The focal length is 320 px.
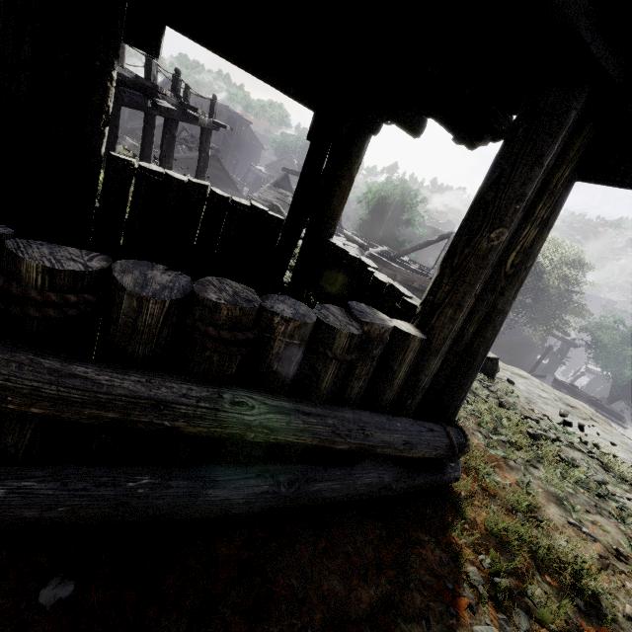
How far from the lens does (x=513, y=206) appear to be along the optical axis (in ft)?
5.73

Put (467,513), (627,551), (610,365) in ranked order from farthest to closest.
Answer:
(610,365), (627,551), (467,513)

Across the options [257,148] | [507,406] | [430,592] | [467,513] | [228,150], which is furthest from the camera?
[257,148]

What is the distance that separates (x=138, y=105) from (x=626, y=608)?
11.6 metres

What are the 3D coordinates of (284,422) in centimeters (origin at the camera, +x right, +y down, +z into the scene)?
(-14, 49, 146)

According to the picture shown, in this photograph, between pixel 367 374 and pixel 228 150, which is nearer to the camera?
pixel 367 374

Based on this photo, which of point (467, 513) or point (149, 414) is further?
point (467, 513)

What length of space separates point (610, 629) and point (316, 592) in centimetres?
187

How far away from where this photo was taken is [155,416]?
46.3 inches

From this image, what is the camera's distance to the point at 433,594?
1699 mm

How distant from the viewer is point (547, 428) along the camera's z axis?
178 inches

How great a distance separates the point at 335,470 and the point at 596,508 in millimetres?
3094

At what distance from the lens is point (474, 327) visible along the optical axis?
2.17m

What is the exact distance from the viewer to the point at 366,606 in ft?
5.08

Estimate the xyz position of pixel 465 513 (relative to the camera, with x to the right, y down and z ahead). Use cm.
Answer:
(108, 143, 229)

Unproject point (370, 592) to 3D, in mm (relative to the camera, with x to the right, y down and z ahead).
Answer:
(281, 1413, 1618)

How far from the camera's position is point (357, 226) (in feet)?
112

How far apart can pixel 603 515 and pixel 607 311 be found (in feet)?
99.2

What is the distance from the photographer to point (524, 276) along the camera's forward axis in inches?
82.0

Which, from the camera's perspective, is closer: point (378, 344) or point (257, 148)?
point (378, 344)

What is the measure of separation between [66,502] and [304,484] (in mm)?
1037

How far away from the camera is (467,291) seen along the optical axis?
6.31 feet

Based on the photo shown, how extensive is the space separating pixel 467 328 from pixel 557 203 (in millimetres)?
919
